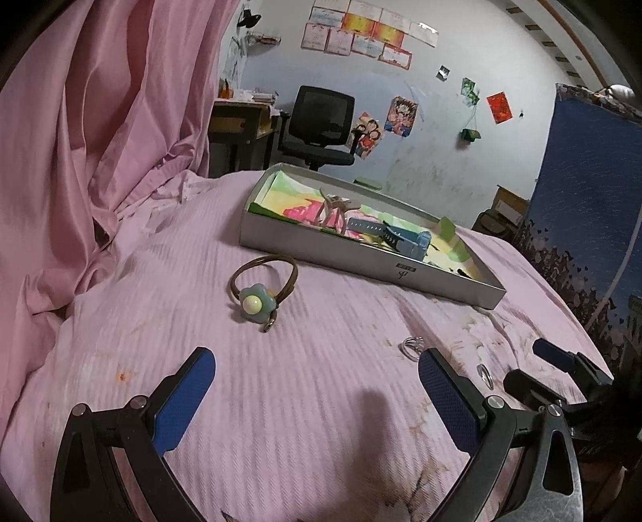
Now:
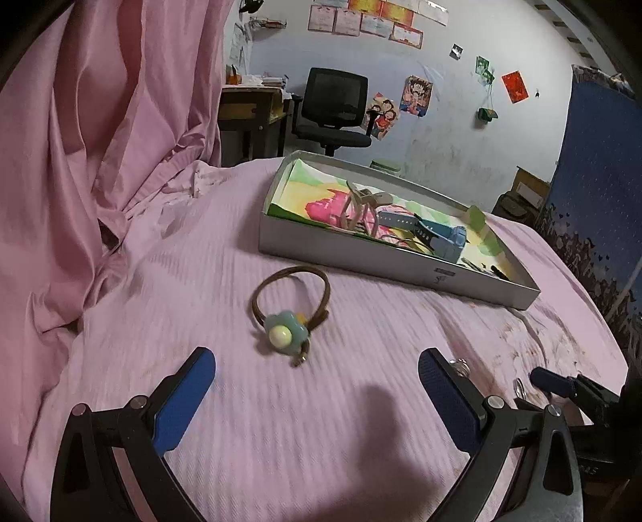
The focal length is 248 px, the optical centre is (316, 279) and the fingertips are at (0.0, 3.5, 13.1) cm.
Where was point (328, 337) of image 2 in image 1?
[294, 311]
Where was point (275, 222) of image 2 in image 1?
[254, 217]
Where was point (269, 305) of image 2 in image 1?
[244, 283]
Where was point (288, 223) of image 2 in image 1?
[266, 219]
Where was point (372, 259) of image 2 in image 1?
[339, 254]
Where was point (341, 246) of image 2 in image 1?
[311, 241]
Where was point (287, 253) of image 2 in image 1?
[264, 247]
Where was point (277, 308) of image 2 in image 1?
[251, 284]
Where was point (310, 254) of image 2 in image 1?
[284, 249]
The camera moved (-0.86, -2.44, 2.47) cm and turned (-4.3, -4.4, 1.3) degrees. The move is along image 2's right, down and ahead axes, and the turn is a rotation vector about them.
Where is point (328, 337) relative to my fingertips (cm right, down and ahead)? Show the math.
Same point in image 1: (294, 311)
Lens distortion: small
With the camera's turn undone = (294, 311) rotated by (4.3, 4.4, -1.3) degrees = (314, 292)
Shift in y = 292 - 337 = -45 px
Pixels from centre = 292 - 279 = 13 px
Depth = (focal length · move down - pixels from centre · move ahead) / shift = (248 · (-2.44) - 13 · 2.47) / (-45) = (-605.12 - 32.11) / (-45) = -637.23 / (-45) = 14.2 cm
Right of the camera = (x - centre x) · depth / focal length = (328 - 316) · 14.2 / 248 = 0.7 cm
Down from the camera = (y - centre y) · depth / focal length = (337 - 279) · 14.2 / 248 = 3.3 cm
From the fingertips = (right, down, depth) - fingertips = (0.7, 3.3, 14.2) - (0.0, 3.5, 13.1) = (0.7, -0.2, 1.1) cm
If I closed now, would that point be between the fingertips? maybe
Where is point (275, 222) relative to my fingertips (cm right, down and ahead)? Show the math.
Same point in image 1: (254, 217)
Lens distortion: small
With the camera's turn undone = (254, 217) rotated by (4.3, 4.4, -1.3) degrees = (271, 199)
Shift in y = 199 - 222 = -23 px
Pixels from centre = 199 - 279 = -80 px
Depth = (focal length · move down - pixels from centre · move ahead) / shift = (248 · (-2.44) - (-80) · 2.47) / (-23) = (-605.12 - (-197.6)) / (-23) = -407.52 / (-23) = 17.7 cm
Right of the camera ≈ -3.0 cm
Down from the camera ≈ -4.2 cm
From the fingertips = (right, down, depth) - fingertips = (-3.0, -4.2, 17.7) - (0.0, 3.5, 13.1) = (-3.0, -7.7, 4.6) cm
If I closed now, would that point be between the fingertips? no
